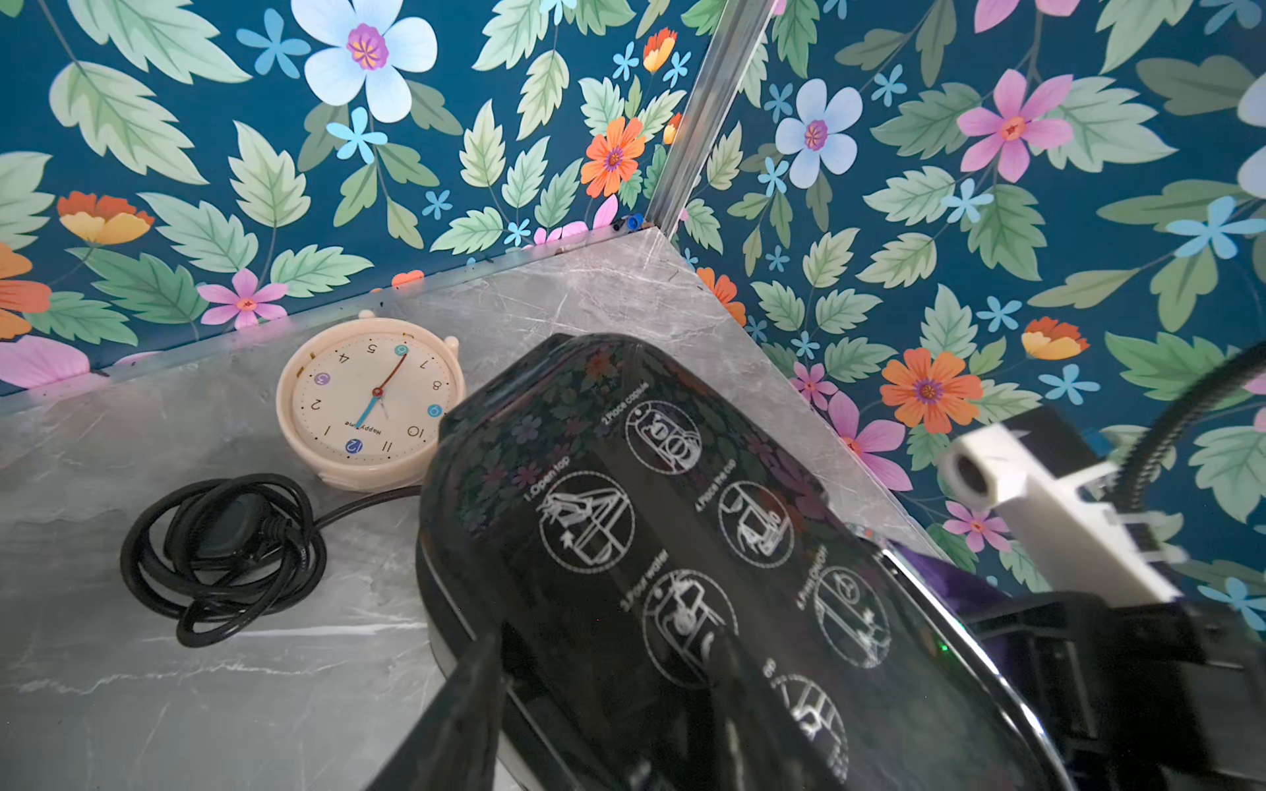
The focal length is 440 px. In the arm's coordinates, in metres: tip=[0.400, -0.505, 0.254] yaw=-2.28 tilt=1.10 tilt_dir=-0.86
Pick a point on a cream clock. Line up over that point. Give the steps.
Cream clock: at (369, 403)
Going straight down, the gripper lands at: (612, 648)
Error right in the image ≈ -0.125 m
Error up in the image ≈ 0.167 m
Image right, in the arm's axes = (cos(yaw), sin(yaw)) = (cos(-2.28), sin(-2.28)) = (-0.651, -0.759)
Image up, in the arm's axes = (-sin(yaw), cos(yaw)) = (0.759, -0.651)
Move = error right × image right + error up × image up = -0.125 × (-0.651, -0.759) + 0.167 × (0.759, -0.651) = (0.208, -0.014) m
Target = tip + move = (0.400, -0.505) + (0.208, -0.014) = (0.608, -0.519) m
Distance to move = √(0.208² + (-0.014)²) = 0.208 m
Already lined up (within 0.02 m)? 0.208 ≥ 0.02, so no
